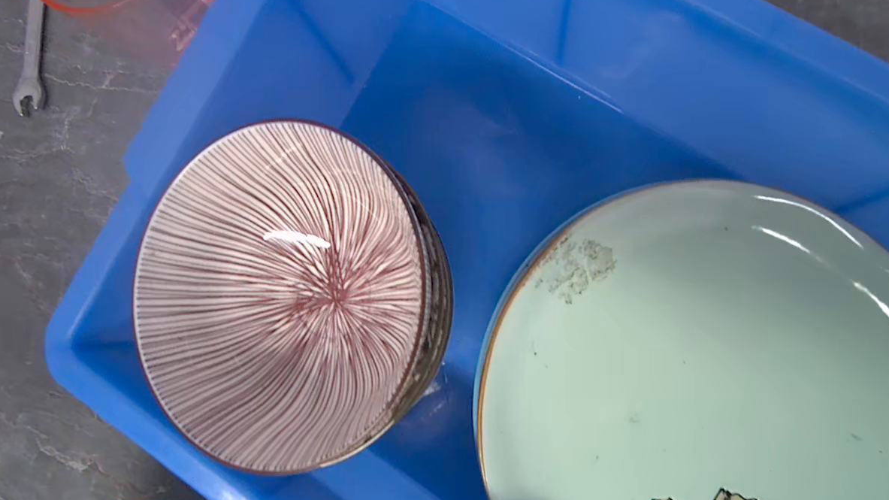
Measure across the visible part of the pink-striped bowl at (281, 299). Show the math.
Physical size ≈ 11.6 cm
Edges: (180, 171), (391, 425)
Size in pixels = √((391 - 180)² + (425 - 171)²) = 330 px
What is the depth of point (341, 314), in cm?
21.7
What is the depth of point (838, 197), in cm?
22.3
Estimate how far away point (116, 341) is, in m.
0.21
